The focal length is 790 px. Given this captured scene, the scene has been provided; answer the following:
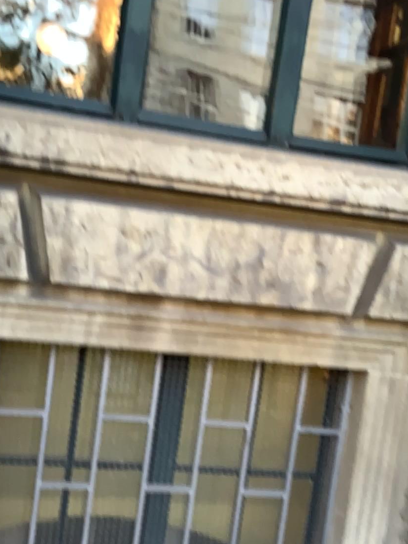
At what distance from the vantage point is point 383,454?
271cm

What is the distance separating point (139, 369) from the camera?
263 cm

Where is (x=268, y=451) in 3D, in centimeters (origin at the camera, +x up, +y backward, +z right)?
(-64, -279, 23)

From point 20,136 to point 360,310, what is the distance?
3.91 feet

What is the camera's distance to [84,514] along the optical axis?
2.63 metres

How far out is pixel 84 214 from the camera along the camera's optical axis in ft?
7.59

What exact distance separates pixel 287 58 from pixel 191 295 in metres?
0.93

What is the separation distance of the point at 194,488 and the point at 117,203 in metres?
1.06

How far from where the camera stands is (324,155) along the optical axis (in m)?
2.53

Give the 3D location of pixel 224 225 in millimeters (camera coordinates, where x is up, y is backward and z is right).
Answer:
(142, -2431, 63)

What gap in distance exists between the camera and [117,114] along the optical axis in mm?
2590

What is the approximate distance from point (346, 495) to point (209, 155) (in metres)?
1.29

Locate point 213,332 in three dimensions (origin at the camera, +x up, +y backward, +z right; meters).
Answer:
(-0.19, -2.52, 0.03)

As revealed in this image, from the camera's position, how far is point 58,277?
232cm

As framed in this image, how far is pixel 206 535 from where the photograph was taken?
276 centimetres

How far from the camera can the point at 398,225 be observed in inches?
103
